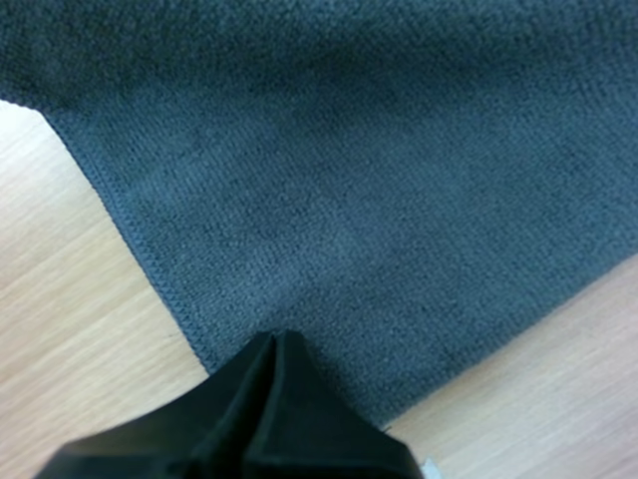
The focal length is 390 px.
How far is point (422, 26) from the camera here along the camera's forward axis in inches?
4.41

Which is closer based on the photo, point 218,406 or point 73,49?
point 218,406

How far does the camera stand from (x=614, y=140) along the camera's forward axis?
4.44 inches

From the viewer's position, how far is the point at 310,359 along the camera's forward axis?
0.312ft

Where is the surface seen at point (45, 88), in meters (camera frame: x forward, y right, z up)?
(0.125, -0.091, 0.051)

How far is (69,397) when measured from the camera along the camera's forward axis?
0.450ft

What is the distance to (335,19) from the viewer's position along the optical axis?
112 mm

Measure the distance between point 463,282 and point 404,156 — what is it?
0.137 ft

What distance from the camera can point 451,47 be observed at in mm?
115

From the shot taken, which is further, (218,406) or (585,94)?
(585,94)

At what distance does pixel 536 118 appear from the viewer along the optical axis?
11.6cm

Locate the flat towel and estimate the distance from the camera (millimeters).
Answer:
(379, 180), 118 millimeters

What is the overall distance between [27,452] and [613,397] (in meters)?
0.197

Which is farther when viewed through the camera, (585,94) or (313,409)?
(585,94)

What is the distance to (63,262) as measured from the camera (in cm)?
14.3

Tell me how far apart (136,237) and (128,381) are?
0.053 m

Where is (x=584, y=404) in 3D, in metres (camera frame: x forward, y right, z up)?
(0.118, 0.081, -0.050)

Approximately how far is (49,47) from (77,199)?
0.171 ft
